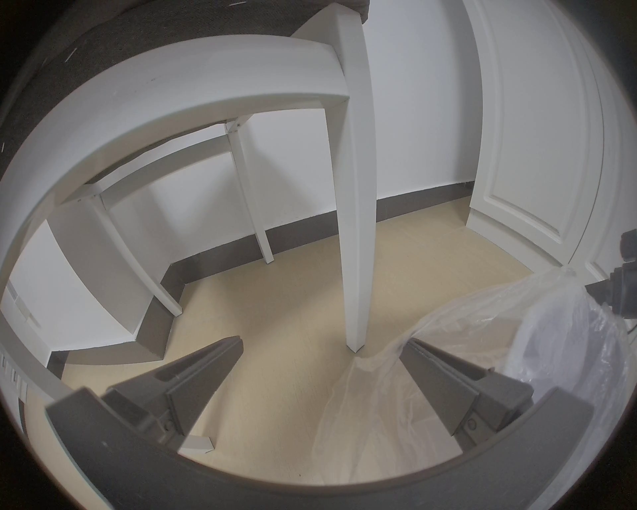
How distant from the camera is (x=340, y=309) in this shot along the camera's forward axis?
371 mm

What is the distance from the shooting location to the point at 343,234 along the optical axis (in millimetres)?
151

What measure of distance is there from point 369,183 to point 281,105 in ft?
0.256

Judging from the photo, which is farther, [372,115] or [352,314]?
[352,314]

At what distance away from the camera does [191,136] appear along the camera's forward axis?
0.966 ft

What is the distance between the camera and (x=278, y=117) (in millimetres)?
362

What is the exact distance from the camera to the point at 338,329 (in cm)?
33.3

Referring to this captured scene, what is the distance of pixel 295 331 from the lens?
343 mm

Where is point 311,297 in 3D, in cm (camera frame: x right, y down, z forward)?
(-1.7, 10.3, 40.8)

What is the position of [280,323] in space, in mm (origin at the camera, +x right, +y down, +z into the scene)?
(-84, 151, 363)

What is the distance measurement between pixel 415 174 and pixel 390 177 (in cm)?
13.0

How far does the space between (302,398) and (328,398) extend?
0.044 m

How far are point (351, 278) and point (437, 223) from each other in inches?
24.33

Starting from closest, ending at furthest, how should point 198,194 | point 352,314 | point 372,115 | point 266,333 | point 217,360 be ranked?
point 217,360, point 372,115, point 352,314, point 266,333, point 198,194

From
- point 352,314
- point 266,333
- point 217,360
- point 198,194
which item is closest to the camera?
point 217,360

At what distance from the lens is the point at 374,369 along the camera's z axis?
0.843ft

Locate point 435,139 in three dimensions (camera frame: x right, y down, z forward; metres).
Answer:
(0.475, -0.470, 0.526)

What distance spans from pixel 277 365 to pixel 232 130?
0.491m

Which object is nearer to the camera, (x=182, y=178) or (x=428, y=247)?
(x=182, y=178)

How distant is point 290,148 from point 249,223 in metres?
0.245

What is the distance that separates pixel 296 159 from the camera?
440 mm

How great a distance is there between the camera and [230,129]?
280 millimetres

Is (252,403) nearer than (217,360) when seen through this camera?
No
